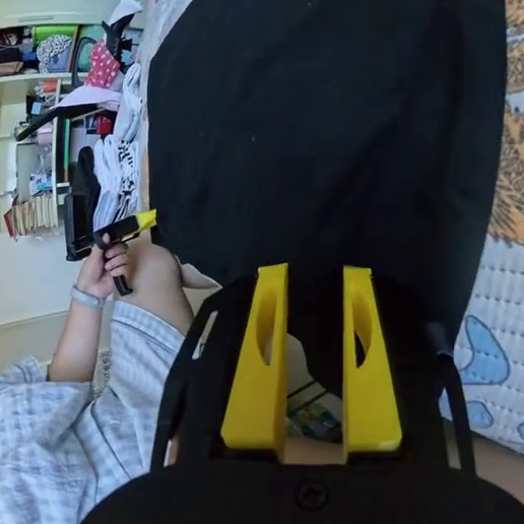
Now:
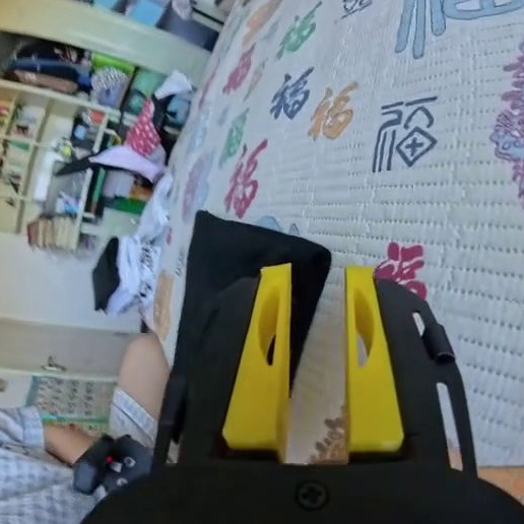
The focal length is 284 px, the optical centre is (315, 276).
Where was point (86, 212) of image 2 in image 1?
[60, 183]
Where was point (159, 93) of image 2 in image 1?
[110, 21]
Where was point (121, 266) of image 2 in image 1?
[98, 172]
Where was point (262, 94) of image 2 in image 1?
out of view
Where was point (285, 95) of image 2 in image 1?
out of view
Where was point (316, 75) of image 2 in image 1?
out of view
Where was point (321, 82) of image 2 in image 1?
out of view
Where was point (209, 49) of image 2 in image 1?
out of view
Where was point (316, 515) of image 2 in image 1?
on the gripper
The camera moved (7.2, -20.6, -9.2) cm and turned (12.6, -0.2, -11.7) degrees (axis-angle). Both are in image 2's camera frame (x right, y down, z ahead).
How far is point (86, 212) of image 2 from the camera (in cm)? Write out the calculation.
Same point in image 1: (60, 183)
Lens distortion: too large to triangulate
Estimated depth ≈ 183.2 cm
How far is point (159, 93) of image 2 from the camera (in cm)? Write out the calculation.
Same point in image 1: (110, 21)
Lens distortion: too large to triangulate
Estimated depth ≈ 103.4 cm
